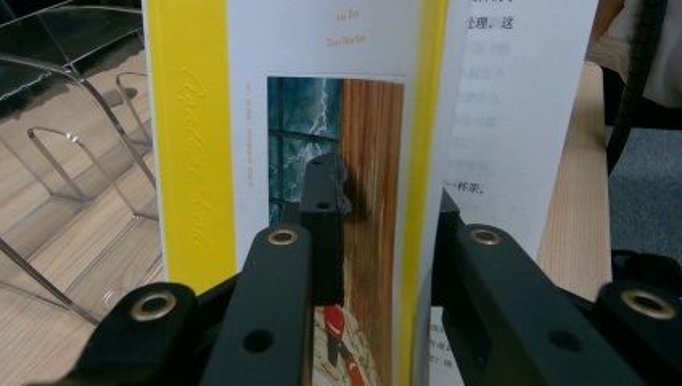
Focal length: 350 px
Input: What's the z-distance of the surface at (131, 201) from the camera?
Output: 288 mm
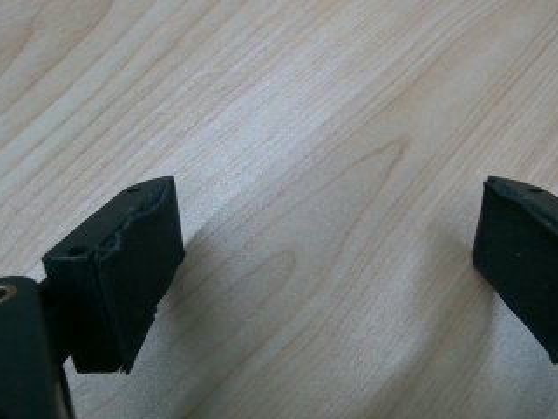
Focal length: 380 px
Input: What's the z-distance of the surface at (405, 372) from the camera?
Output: 90 mm
